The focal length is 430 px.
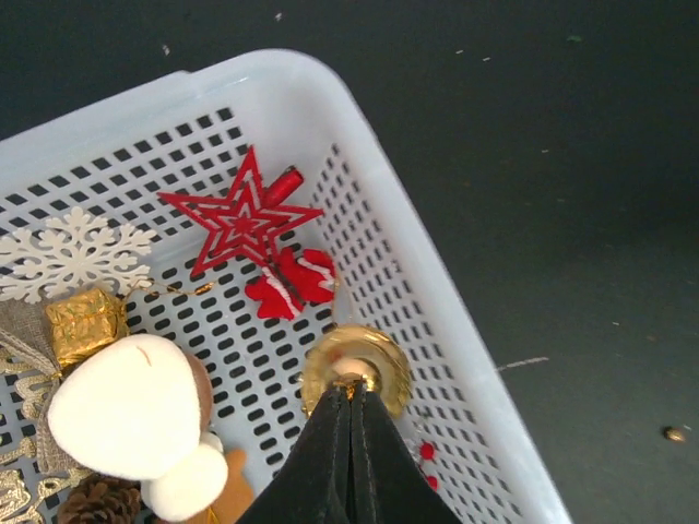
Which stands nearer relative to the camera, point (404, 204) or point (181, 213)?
point (404, 204)

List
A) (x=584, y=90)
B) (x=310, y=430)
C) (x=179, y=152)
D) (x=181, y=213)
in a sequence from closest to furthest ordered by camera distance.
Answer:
1. (x=310, y=430)
2. (x=179, y=152)
3. (x=181, y=213)
4. (x=584, y=90)

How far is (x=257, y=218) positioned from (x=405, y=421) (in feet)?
0.497

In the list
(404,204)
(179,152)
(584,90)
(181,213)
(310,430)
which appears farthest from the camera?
(584,90)

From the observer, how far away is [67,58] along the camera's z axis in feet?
1.024

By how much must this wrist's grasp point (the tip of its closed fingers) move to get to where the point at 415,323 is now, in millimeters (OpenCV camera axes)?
(30, -6, 104)

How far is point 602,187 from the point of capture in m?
0.299

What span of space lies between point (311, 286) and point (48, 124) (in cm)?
15.3

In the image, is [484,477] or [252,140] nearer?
[484,477]

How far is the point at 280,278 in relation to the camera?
0.266 meters

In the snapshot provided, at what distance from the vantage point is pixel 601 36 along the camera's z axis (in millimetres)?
319

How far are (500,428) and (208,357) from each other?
180mm

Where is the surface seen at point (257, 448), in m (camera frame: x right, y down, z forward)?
(-0.057, 0.112, 0.261)

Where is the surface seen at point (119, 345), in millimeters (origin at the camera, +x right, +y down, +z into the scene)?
(-129, 45, 238)

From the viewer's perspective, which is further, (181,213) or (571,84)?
(571,84)

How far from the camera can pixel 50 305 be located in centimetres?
24.2

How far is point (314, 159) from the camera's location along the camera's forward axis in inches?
9.14

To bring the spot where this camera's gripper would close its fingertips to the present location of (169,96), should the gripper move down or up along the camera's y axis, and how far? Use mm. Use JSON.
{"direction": "up", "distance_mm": 110}

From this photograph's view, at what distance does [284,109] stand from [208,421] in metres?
0.183

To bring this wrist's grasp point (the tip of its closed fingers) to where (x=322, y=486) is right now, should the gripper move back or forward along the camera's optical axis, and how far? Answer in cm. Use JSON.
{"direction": "back", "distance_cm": 3.9}

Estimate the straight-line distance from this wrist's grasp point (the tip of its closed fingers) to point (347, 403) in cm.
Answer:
1.1

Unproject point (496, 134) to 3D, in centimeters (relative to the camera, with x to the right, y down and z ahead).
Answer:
(10.4, -9.4, 30.5)

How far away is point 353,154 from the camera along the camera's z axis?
0.639 ft

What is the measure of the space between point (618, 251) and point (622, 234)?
0.51 inches

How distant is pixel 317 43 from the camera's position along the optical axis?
0.316m

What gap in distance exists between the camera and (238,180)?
235 mm

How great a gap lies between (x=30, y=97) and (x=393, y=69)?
26.5cm
